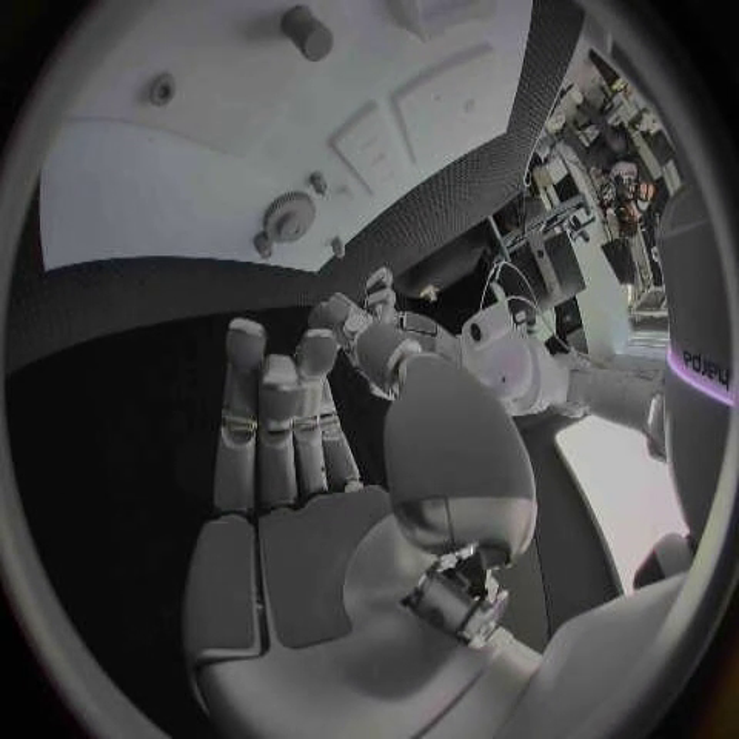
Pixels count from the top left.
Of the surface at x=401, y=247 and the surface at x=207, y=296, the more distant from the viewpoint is the surface at x=401, y=247.
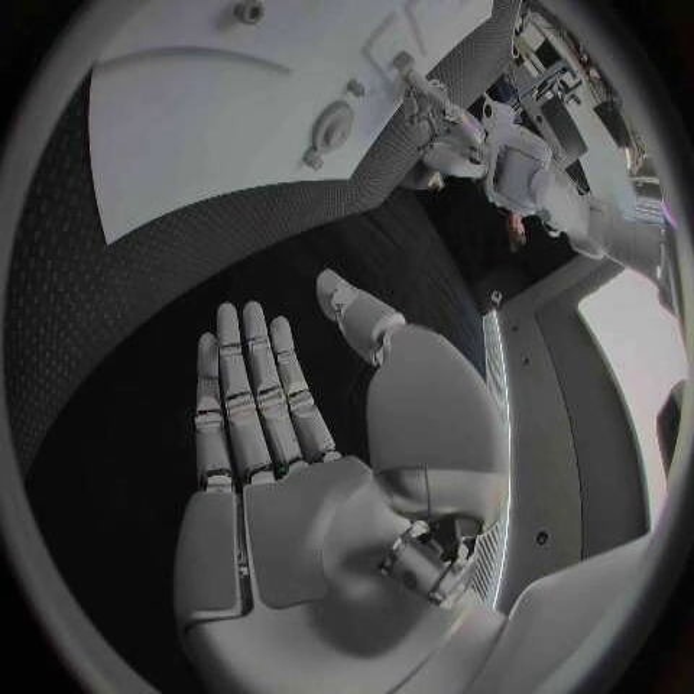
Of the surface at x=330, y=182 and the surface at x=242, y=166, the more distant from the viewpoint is the surface at x=330, y=182.
